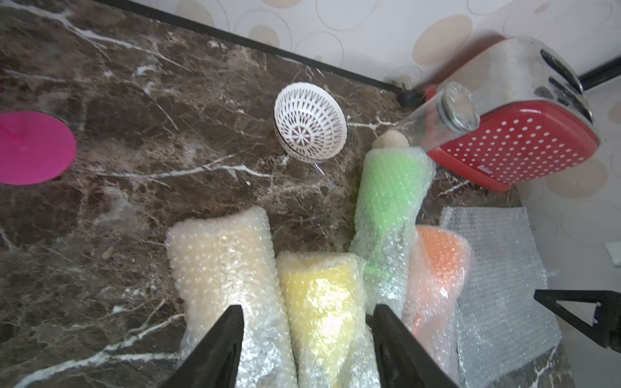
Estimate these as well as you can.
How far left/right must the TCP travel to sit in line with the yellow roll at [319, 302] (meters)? 0.01 m to the right
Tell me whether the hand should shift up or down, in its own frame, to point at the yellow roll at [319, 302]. down
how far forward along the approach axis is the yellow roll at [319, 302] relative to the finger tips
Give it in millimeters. 83 mm
